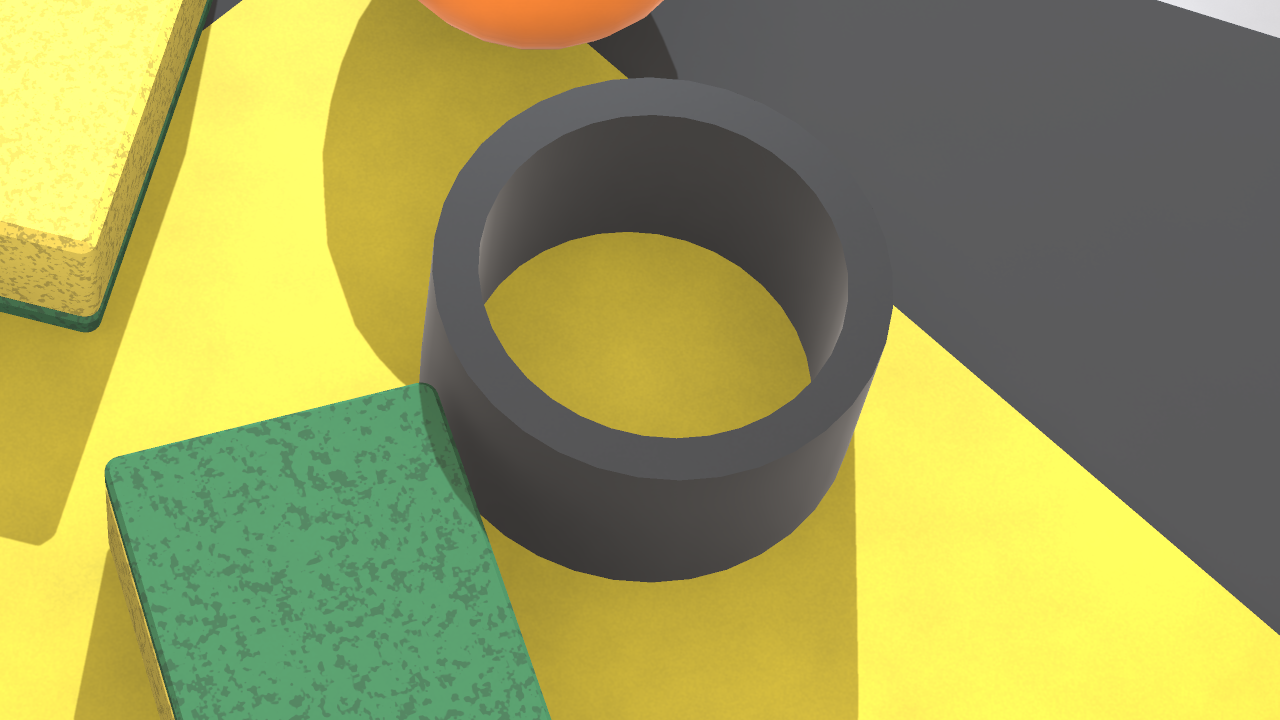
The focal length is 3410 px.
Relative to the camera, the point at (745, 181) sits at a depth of 0.726 meters.
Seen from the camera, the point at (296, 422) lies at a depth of 0.684 meters.
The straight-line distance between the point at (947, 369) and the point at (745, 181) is 0.064 meters.
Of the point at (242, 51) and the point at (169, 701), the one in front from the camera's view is the point at (169, 701).
